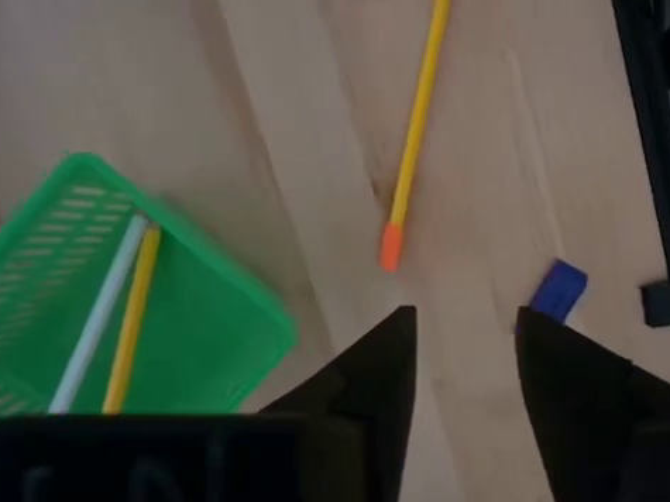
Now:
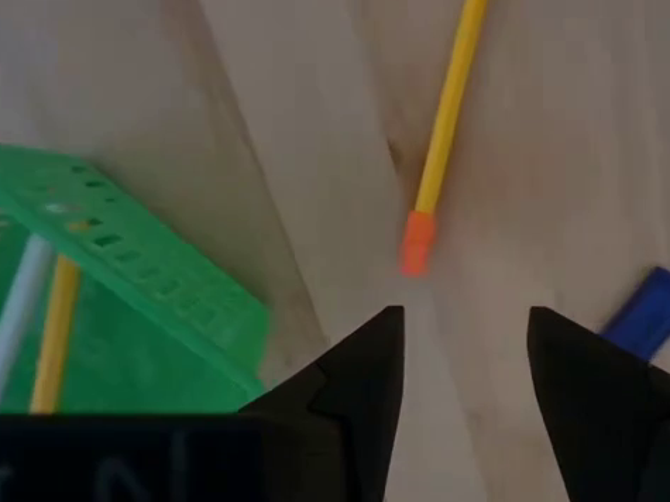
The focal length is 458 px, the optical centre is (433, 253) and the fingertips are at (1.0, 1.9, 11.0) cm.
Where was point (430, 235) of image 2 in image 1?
[401, 241]
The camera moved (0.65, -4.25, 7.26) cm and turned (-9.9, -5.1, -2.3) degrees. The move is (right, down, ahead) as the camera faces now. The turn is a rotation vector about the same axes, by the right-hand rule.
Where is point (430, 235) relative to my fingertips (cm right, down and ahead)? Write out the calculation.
Same point in image 1: (401, 241)
Lens distortion: small
With the camera's turn undone = (401, 241) rotated by (9.9, 5.1, 2.3) degrees = (444, 160)
Disparity in y = 160 − 235 = -75 px
Pixels from centre = 160 − 253 = -93 px
Depth = (focal length × move down − pixels from centre × move ahead) / disparity = (458 × (-4.25) − (-93) × 7.26) / (-75) = (-1946.5 − (-675.18)) / (-75) = -1271.32 / (-75) = 17.0 cm
Right of the camera = (x − centre x) × depth / focal length = (430 − 433) × 17.0 / 458 = -0.1 cm
Down from the camera = (y − centre y) × depth / focal length = (235 − 253) × 17.0 / 458 = -0.7 cm
From the fingertips = (right, down, depth) − fingertips = (-0.1, -0.7, 17.0) − (1.0, 1.9, 11.0) = (-1.1, -2.6, 6.0) cm
Between the fingers? no
